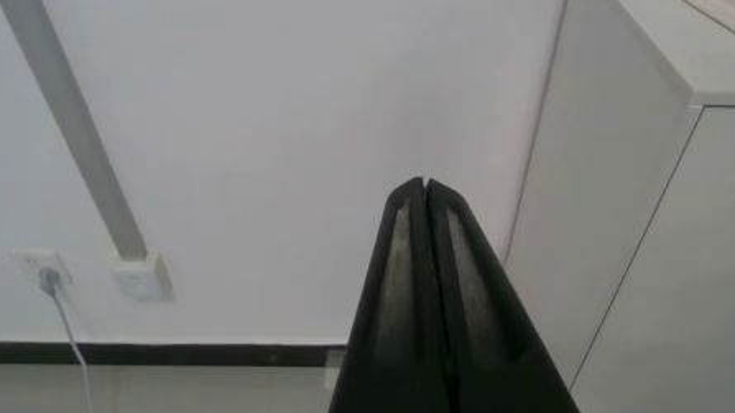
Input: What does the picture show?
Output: A black two-fingered gripper points toward a white wall with sockets and a dark baseboard, next to a white cabinet-like unit.
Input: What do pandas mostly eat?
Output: Bamboo
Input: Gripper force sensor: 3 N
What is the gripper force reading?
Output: The gripper force sensor reads 3 N.
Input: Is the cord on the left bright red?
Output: No, the cord on the left is whitish-grey.
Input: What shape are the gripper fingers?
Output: Long and tapered
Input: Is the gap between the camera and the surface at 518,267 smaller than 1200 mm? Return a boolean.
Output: true
